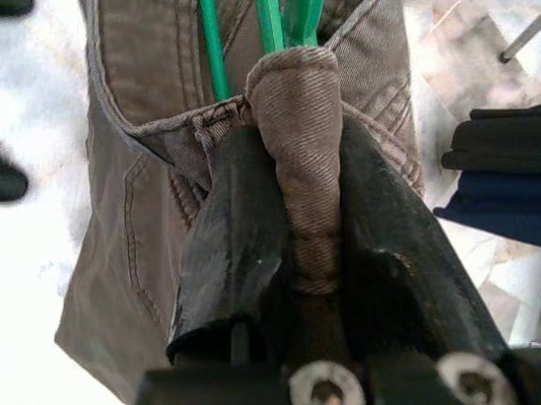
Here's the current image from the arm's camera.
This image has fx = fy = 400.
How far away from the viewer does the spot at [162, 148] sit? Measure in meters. 0.099 m
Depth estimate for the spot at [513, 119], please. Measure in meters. 0.809 m
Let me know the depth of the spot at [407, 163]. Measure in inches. 4.4 in
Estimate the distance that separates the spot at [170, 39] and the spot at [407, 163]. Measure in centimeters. 9.2 cm
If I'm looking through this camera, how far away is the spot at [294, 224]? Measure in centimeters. 6.4 cm
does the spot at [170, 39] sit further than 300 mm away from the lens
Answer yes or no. No
